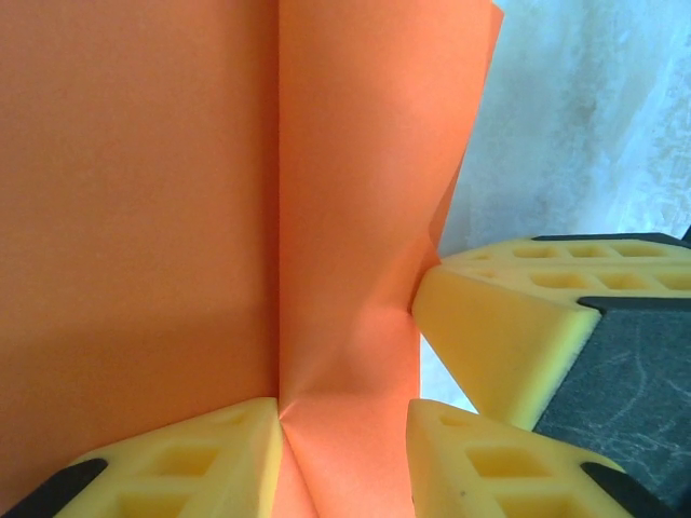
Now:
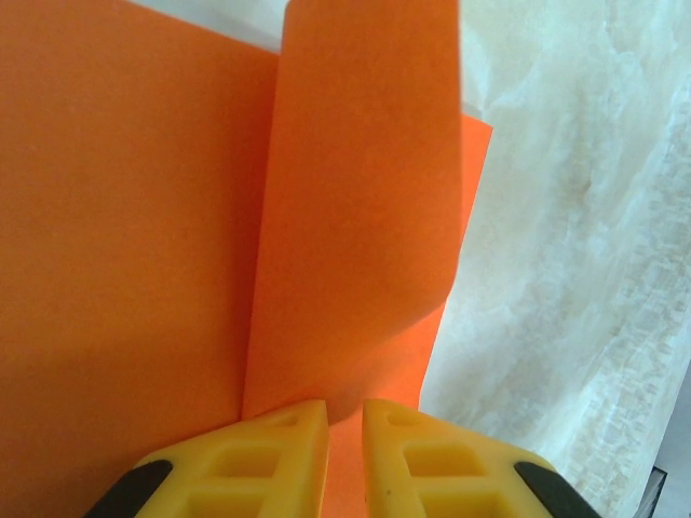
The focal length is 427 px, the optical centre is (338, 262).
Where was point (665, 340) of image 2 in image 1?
hidden
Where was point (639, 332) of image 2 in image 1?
hidden
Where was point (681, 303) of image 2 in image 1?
hidden
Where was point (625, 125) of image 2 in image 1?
[629, 55]
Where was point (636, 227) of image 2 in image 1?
[635, 169]
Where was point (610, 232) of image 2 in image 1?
[611, 166]
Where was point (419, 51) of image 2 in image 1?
out of view
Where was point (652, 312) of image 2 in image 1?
hidden
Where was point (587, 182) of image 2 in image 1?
[593, 105]
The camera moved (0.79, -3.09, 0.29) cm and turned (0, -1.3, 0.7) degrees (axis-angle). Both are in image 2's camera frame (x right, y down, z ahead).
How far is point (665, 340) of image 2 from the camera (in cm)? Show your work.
Match in image 1: hidden, so can't triangulate
Estimated depth ~ 32.4 cm
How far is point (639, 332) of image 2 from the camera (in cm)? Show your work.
Match in image 1: hidden, so can't triangulate
Estimated depth ~ 26.3 cm
